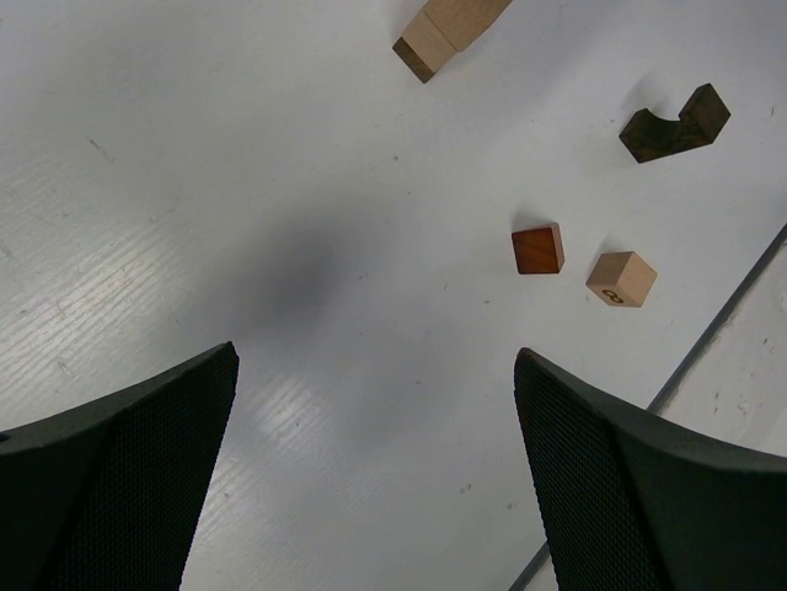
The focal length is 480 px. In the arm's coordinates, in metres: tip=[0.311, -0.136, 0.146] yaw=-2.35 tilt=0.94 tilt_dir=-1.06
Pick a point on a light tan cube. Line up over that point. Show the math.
Light tan cube: at (620, 278)
Going straight down, the gripper lands at: (298, 328)
Offset right in the image ≈ 0.219 m
Offset up in the image ≈ 0.035 m
Image right, in the arm's axes = (cos(yaw), sin(yaw)) = (cos(-2.35), sin(-2.35)) = (-0.703, -0.711)
Image up, in the arm's axes = (-sin(yaw), cos(yaw)) = (0.711, -0.703)
Move = offset right · image right + offset up · image up = 0.219 · (-0.703, -0.711) + 0.035 · (0.711, -0.703) = (-0.129, -0.180) m
Goal = tip + move = (0.311, -0.136) + (-0.129, -0.180) = (0.182, -0.316) m
Distance to move = √((-0.129)² + (-0.180)²) = 0.221 m
Already lined up (within 0.02 m)? 0.221 ≥ 0.02, so no
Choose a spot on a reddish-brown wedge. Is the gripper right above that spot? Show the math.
Reddish-brown wedge: at (537, 250)
Going straight down, the gripper lands at: (298, 328)
Offset right in the image ≈ 0.151 m
Offset up in the image ≈ 0.051 m
Image right, in the arm's axes = (cos(yaw), sin(yaw)) = (cos(-2.35), sin(-2.35)) = (-0.703, -0.711)
Image up, in the arm's axes = (-sin(yaw), cos(yaw)) = (0.711, -0.703)
Move = offset right · image right + offset up · image up = 0.151 · (-0.703, -0.711) + 0.051 · (0.711, -0.703) = (-0.070, -0.143) m
Goal = tip + move = (0.311, -0.136) + (-0.070, -0.143) = (0.241, -0.279) m
Distance to move = √((-0.070)² + (-0.143)²) = 0.159 m
Lined up (within 0.02 m)? 0.159 ≥ 0.02, so no
